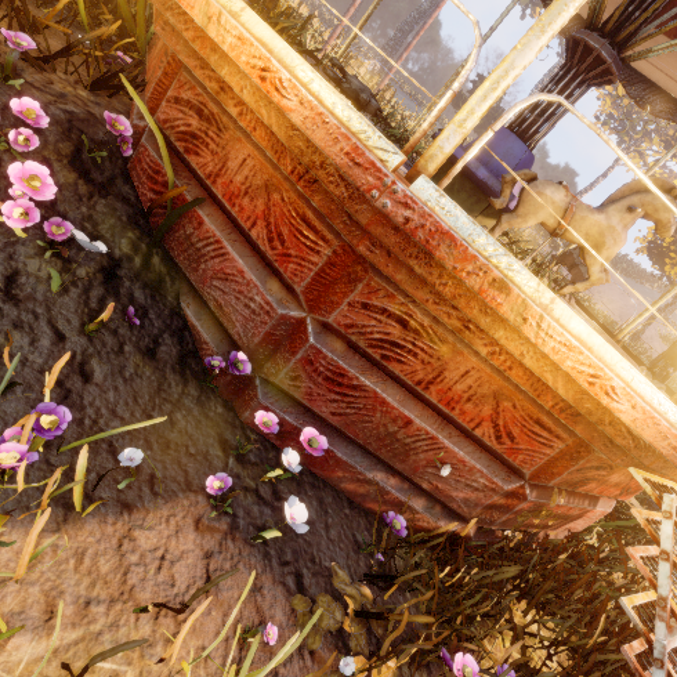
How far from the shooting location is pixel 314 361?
103 inches

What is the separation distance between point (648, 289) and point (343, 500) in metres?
45.0

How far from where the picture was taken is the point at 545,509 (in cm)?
318

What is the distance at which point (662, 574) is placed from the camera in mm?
2234

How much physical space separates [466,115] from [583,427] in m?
1.78

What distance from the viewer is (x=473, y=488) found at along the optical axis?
2.88 metres

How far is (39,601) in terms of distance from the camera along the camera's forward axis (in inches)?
63.0

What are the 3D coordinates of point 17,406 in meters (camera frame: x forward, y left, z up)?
(1.99, 1.35, -0.28)

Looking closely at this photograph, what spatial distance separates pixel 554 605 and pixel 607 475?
112 centimetres

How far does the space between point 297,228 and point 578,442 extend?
2.17 m

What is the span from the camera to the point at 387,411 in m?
2.70

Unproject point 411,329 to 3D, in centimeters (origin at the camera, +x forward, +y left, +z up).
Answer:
(245, -41, 5)

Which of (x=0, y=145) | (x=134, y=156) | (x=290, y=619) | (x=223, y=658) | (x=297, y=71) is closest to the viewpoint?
(x=223, y=658)

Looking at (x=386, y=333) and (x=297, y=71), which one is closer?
(x=297, y=71)

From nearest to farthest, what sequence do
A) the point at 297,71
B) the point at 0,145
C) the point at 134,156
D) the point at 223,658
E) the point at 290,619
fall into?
the point at 223,658 < the point at 297,71 < the point at 290,619 < the point at 0,145 < the point at 134,156

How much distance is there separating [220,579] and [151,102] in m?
2.97

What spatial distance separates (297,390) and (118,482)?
1024mm

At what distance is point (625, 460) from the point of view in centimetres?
253

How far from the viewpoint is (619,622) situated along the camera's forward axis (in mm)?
3437

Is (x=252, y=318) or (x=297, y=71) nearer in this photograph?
(x=297, y=71)

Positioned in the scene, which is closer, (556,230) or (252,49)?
(252,49)

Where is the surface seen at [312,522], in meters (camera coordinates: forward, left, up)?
(2.66, 0.14, -1.08)

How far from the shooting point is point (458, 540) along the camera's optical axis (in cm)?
319
